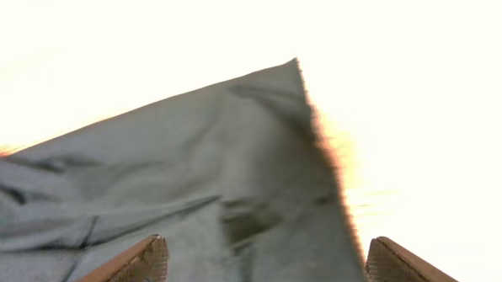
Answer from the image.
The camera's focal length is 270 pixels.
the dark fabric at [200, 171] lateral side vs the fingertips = left
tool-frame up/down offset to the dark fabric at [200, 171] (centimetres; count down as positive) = 5.1
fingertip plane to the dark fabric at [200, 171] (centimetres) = 14.9
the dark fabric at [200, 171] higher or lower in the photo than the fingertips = higher
